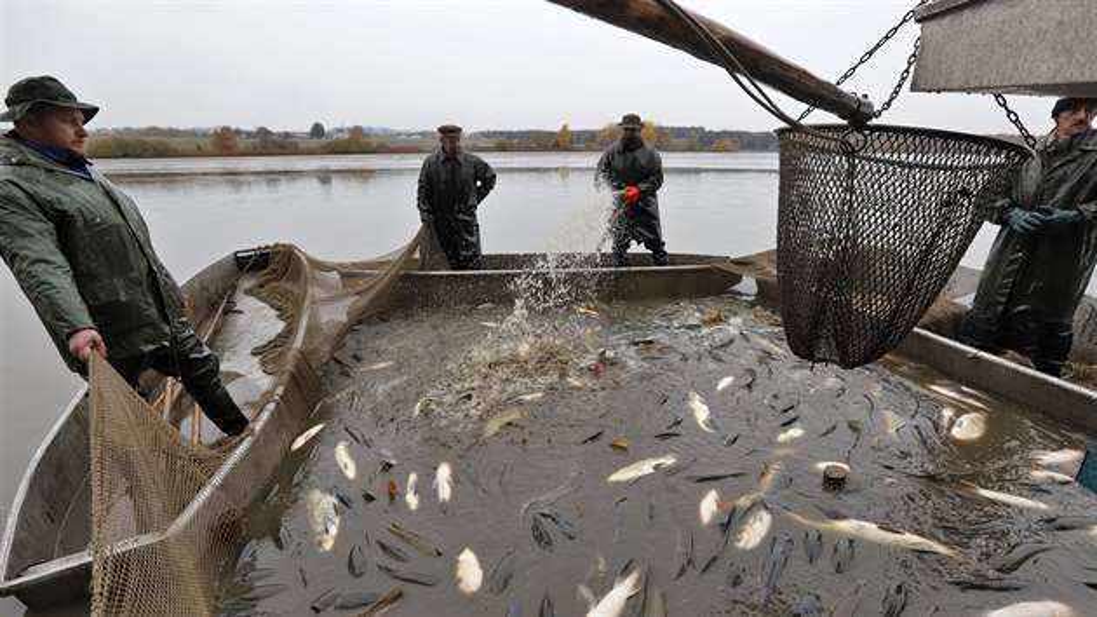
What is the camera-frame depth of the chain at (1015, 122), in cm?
300.5
